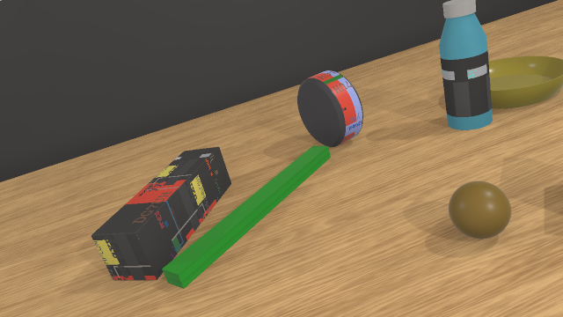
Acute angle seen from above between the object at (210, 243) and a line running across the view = 53 degrees
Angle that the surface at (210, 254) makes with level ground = 89 degrees
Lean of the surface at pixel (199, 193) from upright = 0 degrees
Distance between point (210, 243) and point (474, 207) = 204 mm
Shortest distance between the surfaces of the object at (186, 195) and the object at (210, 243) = 12 mm
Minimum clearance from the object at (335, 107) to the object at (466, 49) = 89 mm
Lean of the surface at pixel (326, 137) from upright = 0 degrees
